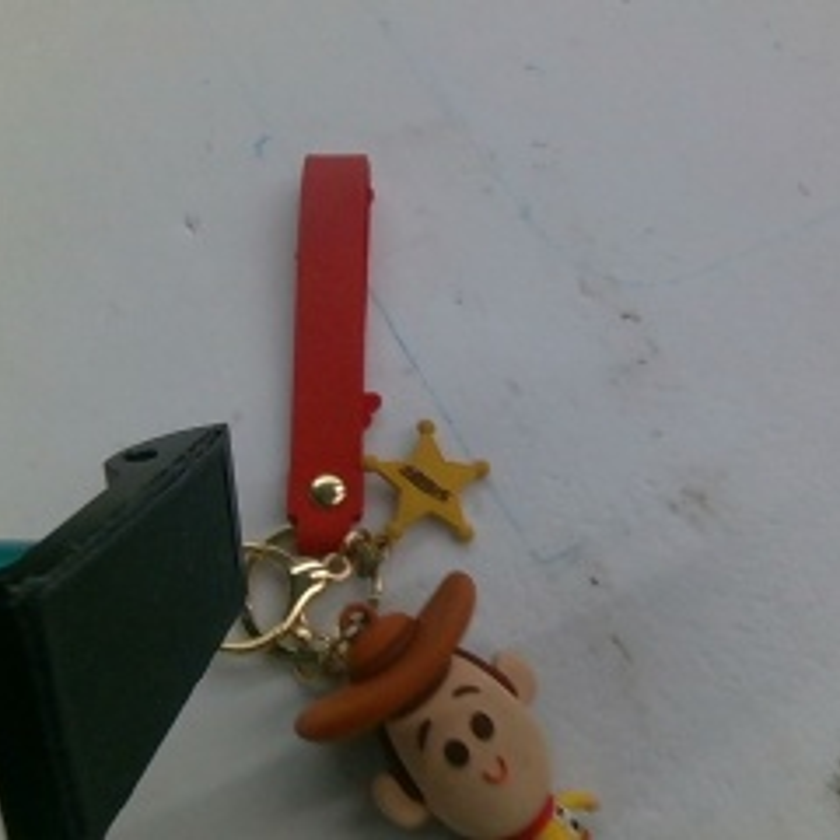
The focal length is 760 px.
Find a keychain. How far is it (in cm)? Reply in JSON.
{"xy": [425, 694], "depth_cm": 13.4}
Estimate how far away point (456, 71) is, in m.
0.245
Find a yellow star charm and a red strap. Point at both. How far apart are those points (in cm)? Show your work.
Yellow star charm: at (428, 481), depth ≈ 17.4 cm
Red strap: at (337, 407), depth ≈ 17.7 cm
Gap in the image plane ≈ 2.7 cm
Depth gap = 17.7 - 17.4 = 0.3 cm
Total distance = sqrt(gap in the image plane^2 + depth gap^2) = sqrt(2.7^2 + 0.3^2) = 2.7 cm
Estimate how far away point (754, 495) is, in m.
0.192
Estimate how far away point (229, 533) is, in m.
0.091
